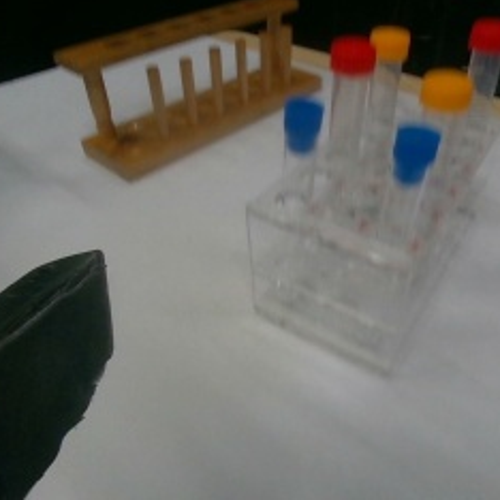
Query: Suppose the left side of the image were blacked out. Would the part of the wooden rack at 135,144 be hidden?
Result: yes
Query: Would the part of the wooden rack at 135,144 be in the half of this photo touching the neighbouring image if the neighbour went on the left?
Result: yes
